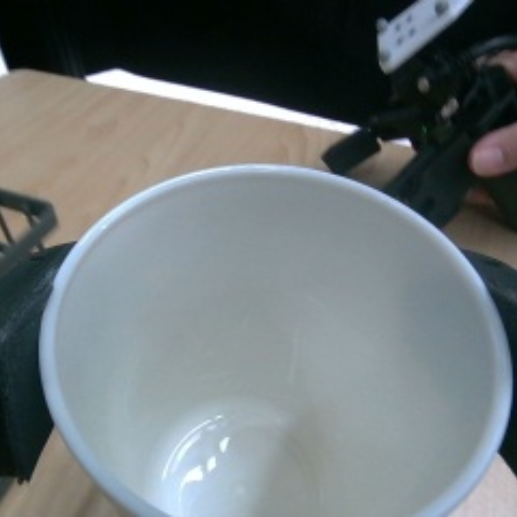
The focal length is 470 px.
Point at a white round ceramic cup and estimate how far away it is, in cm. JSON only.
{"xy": [274, 345], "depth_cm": 11.4}
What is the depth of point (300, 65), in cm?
116.5
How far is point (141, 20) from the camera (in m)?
1.354
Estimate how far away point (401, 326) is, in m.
0.090
